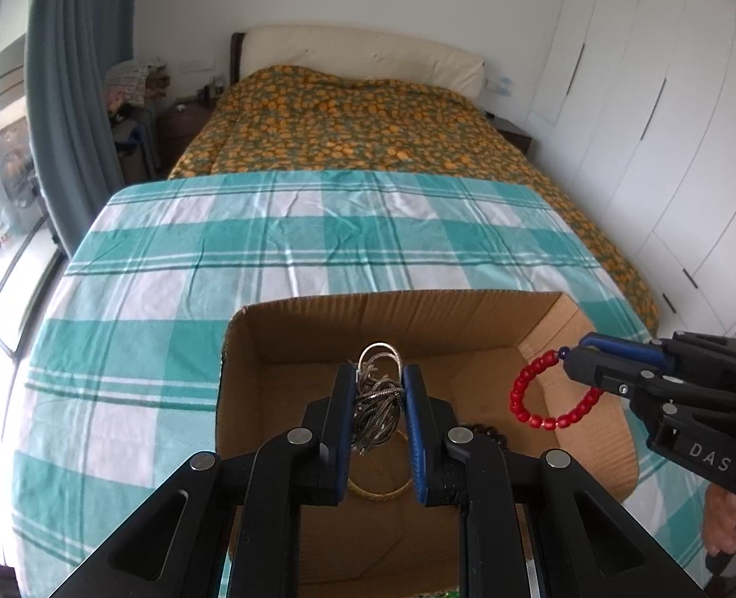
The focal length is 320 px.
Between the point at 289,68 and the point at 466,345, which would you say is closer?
the point at 466,345

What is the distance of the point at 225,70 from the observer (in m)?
1.613

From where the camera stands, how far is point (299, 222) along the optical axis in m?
0.423

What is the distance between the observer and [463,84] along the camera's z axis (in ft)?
6.058

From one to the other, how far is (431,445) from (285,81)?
1.955 m

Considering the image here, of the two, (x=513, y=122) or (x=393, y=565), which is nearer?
(x=393, y=565)

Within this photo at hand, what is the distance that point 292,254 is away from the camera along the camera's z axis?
38.3 centimetres

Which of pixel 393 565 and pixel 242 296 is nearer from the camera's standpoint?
pixel 393 565

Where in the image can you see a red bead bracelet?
(546, 395)

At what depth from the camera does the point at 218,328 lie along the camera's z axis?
11.81 inches

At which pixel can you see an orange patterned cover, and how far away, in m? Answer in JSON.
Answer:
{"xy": [354, 125], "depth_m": 1.472}

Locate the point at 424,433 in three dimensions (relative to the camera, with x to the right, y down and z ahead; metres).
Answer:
(0.014, 0.035, 0.077)

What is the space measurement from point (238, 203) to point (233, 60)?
1870 mm

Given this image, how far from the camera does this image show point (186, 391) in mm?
250

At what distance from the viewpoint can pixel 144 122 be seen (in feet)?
4.643

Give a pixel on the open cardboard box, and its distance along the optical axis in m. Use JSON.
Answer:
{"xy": [255, 348], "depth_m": 0.244}

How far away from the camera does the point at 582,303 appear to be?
0.400 metres

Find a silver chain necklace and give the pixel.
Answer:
[377, 400]

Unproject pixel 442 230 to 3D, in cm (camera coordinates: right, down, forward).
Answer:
(11.0, -10.0, 45.8)

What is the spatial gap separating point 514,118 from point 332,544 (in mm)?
2989

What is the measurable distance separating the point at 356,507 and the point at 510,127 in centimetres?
270.7

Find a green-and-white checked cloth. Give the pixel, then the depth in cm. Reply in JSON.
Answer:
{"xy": [172, 281], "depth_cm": 32.8}
